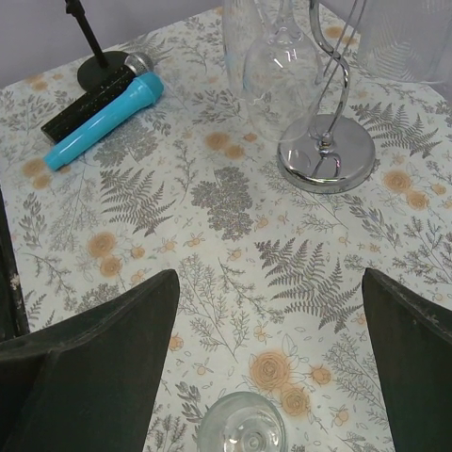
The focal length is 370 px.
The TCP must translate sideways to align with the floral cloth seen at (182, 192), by 5in left.
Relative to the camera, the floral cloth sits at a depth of 22in.
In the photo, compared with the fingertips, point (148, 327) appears lower.
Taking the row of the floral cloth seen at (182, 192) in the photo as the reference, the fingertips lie below it.
